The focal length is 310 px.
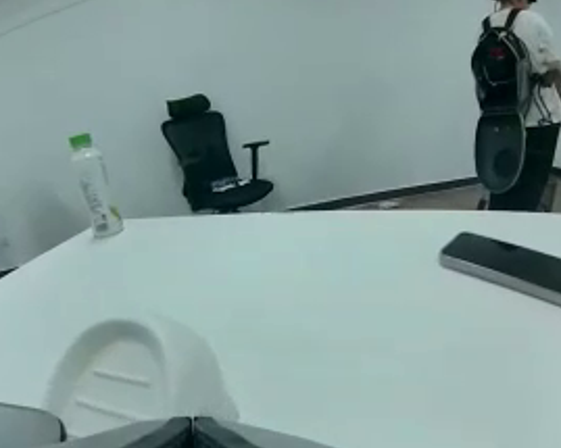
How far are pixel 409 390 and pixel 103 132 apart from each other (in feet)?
8.819

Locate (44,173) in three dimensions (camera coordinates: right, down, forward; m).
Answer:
(-1.960, -0.482, 2.186)

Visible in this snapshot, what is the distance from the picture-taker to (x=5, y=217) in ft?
7.084

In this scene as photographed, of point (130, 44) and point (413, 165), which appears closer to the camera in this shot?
point (130, 44)

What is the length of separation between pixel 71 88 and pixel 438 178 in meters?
3.526

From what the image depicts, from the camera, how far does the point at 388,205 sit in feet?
9.873

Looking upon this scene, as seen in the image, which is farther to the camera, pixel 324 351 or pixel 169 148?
pixel 169 148

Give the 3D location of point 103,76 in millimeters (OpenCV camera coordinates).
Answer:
(-1332, -1222, 2132)

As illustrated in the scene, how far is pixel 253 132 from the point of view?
2.631 m

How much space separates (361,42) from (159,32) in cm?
168.9

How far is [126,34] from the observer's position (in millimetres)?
2096

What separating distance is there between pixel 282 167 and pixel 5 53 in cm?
257.3

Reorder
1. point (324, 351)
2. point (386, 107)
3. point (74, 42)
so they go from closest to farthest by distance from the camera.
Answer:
point (324, 351) < point (74, 42) < point (386, 107)

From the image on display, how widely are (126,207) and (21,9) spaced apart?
1930 mm

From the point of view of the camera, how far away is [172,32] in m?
2.201

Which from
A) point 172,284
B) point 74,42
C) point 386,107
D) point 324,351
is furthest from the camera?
point 386,107

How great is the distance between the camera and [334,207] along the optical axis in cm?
303.3

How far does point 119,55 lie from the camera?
2127 mm

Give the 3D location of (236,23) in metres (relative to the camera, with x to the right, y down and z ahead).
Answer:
(-0.279, -1.606, 2.326)

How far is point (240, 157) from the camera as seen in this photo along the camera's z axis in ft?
8.689

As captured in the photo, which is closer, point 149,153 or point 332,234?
point 332,234

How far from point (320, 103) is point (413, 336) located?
270.5cm

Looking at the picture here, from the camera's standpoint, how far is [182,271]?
1.340ft
